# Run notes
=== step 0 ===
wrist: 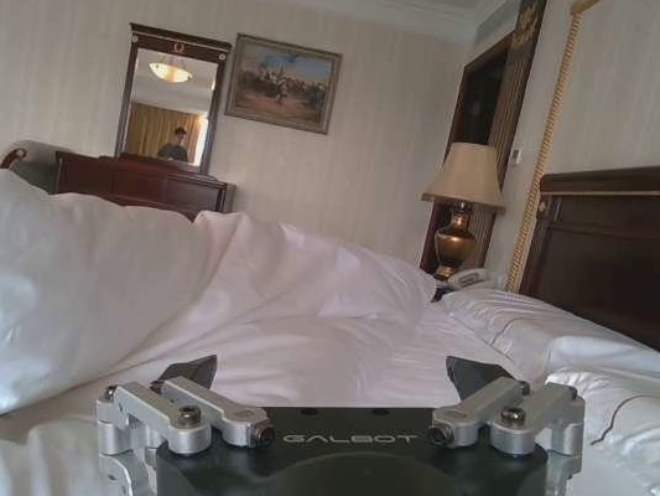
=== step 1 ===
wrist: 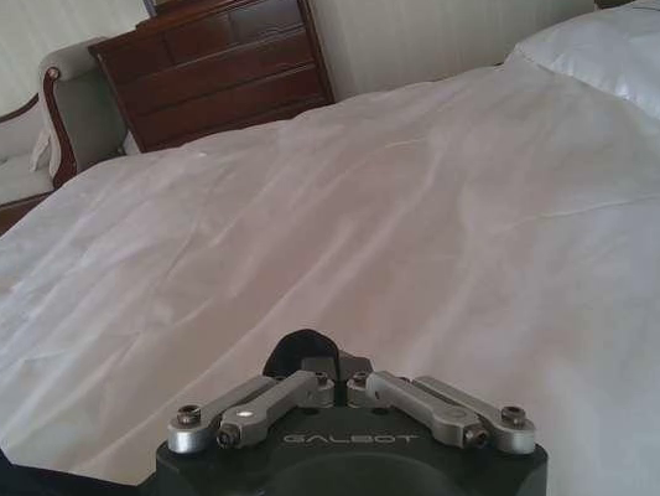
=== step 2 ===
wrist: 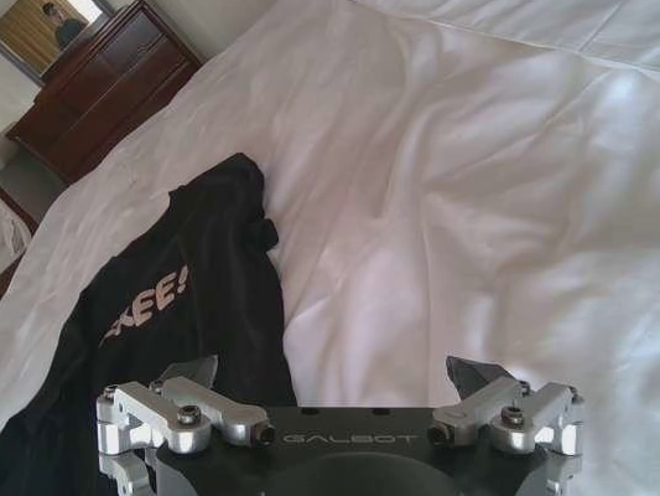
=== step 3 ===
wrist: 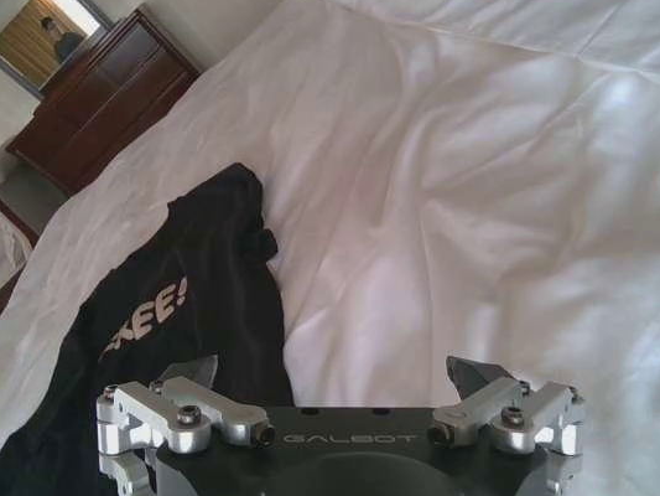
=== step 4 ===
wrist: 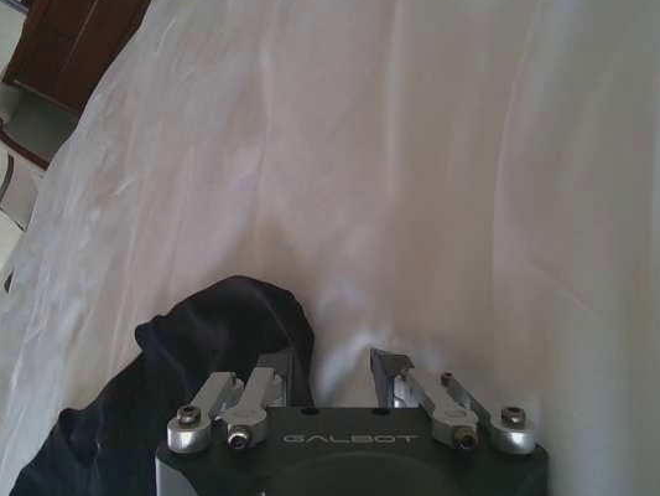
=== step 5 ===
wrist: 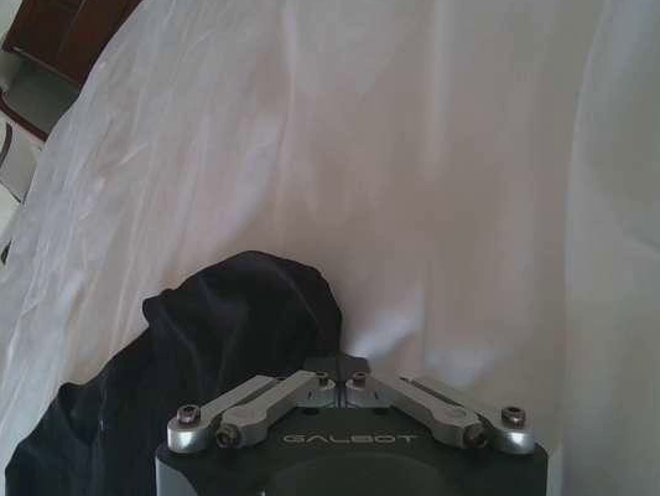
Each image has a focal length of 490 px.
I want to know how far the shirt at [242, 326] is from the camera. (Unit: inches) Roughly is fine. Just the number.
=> 10
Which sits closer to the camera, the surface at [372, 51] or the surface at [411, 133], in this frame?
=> surface at [411, 133]
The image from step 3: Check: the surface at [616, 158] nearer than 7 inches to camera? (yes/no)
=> no
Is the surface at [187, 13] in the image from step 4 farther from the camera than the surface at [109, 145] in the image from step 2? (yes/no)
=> no
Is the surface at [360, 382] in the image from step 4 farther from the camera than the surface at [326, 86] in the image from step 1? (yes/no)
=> no
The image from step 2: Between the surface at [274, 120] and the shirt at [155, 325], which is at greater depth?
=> surface at [274, 120]
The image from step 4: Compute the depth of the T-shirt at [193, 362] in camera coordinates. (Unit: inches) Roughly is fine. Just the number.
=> 13
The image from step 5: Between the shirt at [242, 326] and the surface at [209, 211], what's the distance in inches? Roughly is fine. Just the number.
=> 5
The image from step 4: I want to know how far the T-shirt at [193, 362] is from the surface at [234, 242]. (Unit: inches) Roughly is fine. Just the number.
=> 3
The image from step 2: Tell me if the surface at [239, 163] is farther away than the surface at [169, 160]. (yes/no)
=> no
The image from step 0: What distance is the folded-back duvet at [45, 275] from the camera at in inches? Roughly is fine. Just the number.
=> 12
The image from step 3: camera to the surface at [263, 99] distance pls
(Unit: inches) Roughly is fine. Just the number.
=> 36
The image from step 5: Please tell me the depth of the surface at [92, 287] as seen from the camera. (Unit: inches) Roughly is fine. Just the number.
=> 21
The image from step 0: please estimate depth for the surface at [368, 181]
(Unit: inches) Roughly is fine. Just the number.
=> 150
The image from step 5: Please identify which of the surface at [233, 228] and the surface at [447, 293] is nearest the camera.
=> surface at [447, 293]
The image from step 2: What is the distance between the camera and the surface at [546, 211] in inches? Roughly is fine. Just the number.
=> 13
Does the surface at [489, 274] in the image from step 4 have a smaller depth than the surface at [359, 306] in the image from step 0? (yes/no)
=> yes
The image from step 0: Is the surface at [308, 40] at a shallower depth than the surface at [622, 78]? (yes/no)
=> no
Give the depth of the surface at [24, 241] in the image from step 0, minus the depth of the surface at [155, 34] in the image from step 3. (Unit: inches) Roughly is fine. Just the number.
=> -96
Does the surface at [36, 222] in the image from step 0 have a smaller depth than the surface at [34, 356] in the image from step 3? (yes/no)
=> yes
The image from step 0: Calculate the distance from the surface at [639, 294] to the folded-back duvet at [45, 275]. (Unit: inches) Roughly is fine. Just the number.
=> 64
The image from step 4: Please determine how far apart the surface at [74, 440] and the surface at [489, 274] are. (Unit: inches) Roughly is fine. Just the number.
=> 16
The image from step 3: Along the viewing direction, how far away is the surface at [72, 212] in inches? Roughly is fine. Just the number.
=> 57
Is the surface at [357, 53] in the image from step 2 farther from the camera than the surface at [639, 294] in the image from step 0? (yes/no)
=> no
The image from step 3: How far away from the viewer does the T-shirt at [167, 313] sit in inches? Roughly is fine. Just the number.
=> 24
